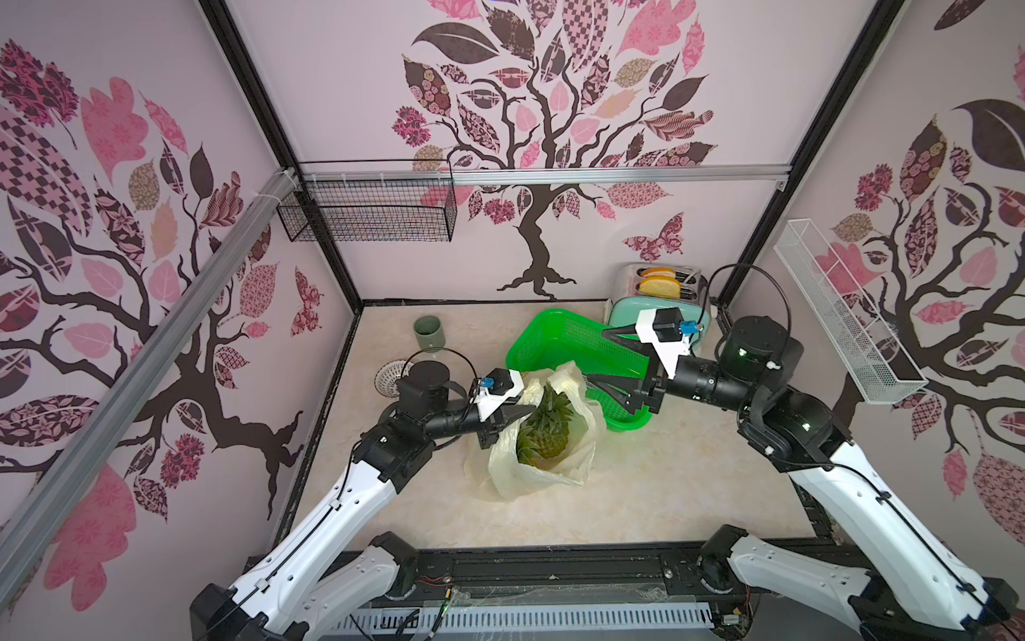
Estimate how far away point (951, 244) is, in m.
0.610
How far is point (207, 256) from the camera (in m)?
0.691
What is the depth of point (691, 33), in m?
0.747
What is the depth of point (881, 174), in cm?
73.2
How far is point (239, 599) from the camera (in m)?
0.392
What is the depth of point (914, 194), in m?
0.670
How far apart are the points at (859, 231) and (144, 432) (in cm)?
130.7
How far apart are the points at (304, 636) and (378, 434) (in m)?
0.241
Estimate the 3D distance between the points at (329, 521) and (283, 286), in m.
0.621
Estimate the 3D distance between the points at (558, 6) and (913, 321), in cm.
84.7
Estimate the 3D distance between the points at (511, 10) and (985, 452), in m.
1.058
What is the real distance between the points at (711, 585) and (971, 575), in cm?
41.7
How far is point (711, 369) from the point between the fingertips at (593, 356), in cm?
15.0
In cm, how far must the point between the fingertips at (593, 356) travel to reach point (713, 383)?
15.5
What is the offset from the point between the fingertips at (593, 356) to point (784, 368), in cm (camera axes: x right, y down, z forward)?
17.0, 0.6, -14.8
